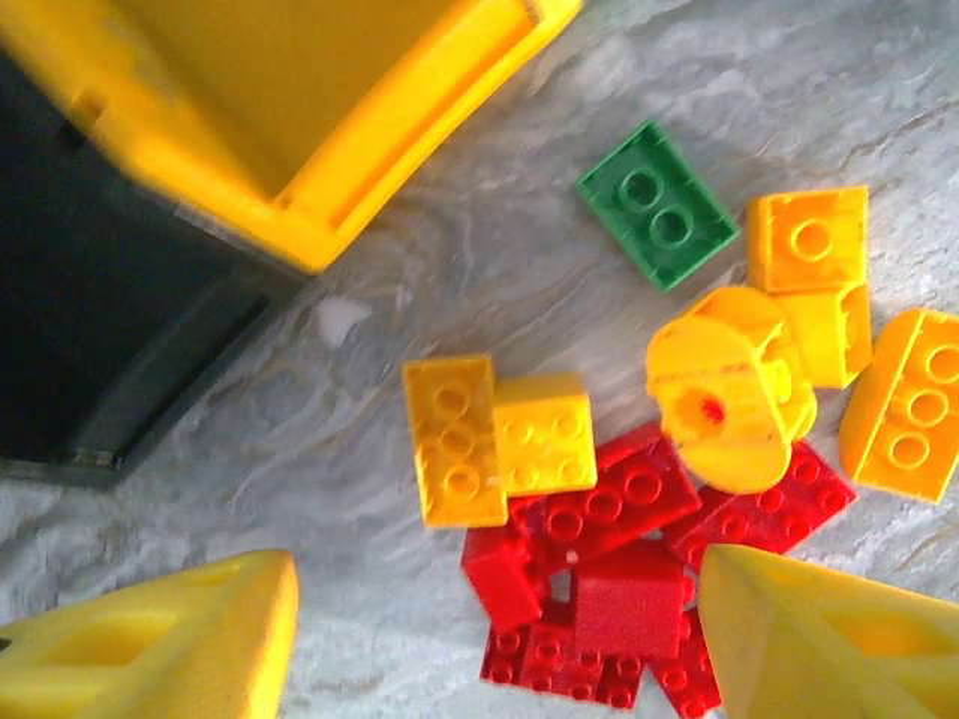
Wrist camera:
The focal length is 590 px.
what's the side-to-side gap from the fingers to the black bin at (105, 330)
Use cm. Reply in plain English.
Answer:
For the fingers to line up with the black bin at (105, 330), the hand should shift 15.8 centimetres to the left.
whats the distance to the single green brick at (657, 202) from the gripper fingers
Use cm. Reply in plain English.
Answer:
Measured at the fingertips, my distance to the single green brick at (657, 202) is 14.7 centimetres.
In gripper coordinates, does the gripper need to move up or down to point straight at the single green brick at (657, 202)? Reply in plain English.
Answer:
To aim directly at the single green brick at (657, 202), the end effector must shift, in its own frame, up.
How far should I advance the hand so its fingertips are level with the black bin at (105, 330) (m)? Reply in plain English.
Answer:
The forward offset of the black bin at (105, 330) from the gripper's fingertips along the approach axis is 0.148 metres.
